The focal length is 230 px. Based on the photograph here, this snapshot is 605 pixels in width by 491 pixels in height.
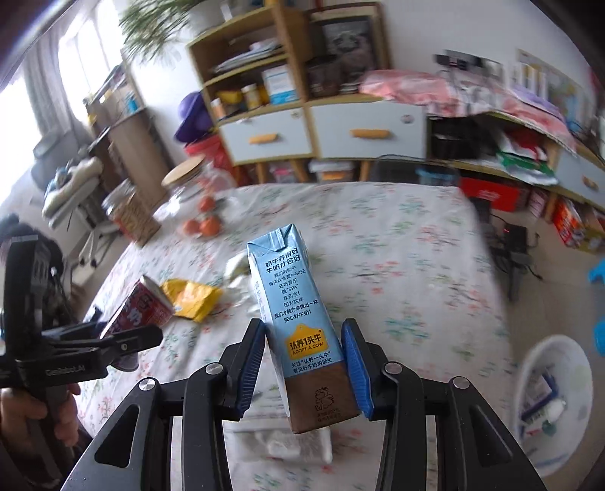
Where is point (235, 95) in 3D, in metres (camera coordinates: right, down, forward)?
(-0.259, -0.643, 0.680)

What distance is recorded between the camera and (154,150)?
48.73 inches

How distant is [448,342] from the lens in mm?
197

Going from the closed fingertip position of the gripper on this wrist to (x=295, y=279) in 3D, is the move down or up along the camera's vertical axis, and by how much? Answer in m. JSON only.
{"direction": "up", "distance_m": 0.029}

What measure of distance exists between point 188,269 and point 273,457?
302mm

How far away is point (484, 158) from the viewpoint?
1.870ft

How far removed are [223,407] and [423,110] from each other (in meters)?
0.771

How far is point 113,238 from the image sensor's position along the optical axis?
1.362 metres

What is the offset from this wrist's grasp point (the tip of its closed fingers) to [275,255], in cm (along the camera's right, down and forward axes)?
(-1.8, -4.2, 0.7)

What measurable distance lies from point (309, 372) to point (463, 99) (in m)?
0.794

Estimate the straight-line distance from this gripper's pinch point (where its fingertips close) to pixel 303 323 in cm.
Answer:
1.9

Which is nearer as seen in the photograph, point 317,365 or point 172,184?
point 317,365

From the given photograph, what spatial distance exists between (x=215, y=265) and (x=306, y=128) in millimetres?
610

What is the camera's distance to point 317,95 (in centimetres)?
64.1

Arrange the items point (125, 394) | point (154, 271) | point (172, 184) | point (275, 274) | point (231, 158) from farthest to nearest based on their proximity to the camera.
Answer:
1. point (231, 158)
2. point (154, 271)
3. point (172, 184)
4. point (125, 394)
5. point (275, 274)

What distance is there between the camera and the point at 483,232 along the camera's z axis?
281 mm

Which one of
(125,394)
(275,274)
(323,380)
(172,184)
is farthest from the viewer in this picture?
(172,184)

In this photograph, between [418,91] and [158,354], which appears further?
[418,91]

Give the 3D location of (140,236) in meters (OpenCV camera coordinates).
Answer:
(-0.381, -0.068, 0.445)

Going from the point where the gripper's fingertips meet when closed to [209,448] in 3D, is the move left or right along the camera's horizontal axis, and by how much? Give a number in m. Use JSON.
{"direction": "left", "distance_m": 0.025}

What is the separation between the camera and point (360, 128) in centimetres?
63.1

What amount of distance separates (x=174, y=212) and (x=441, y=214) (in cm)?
40.7

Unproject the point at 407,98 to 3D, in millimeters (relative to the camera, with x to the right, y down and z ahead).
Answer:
(303, -490, 503)

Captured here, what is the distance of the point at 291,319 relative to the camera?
0.375ft

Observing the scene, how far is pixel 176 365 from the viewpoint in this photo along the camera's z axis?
24.3cm

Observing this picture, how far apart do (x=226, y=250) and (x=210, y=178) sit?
12.7 cm

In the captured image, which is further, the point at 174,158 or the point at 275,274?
the point at 174,158
